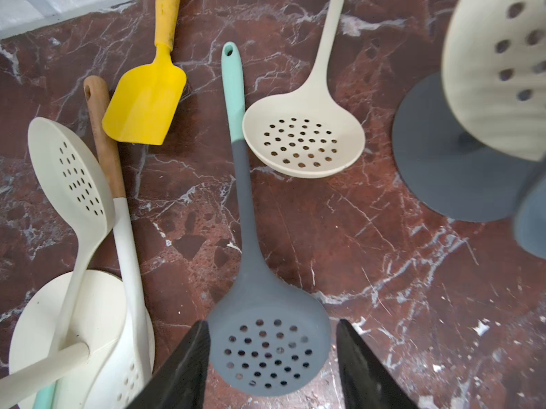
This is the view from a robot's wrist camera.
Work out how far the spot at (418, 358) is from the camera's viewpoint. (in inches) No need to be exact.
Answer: 8 in
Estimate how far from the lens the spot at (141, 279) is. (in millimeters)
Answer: 222 mm
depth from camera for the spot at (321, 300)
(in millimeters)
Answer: 209 mm
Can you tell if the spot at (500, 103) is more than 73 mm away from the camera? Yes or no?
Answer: Yes
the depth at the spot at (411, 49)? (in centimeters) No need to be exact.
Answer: 23 cm
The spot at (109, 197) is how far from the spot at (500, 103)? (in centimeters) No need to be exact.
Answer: 25 cm
